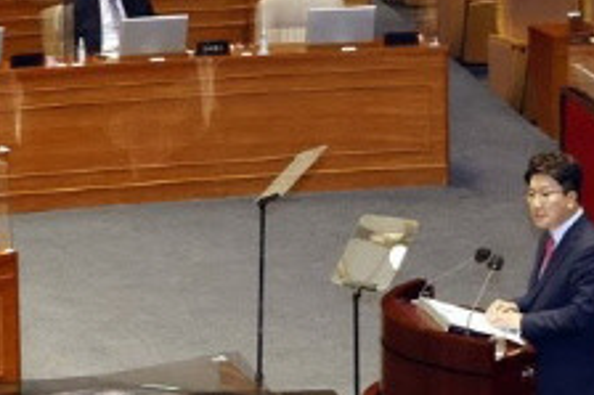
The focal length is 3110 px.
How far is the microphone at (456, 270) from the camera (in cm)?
1508.6
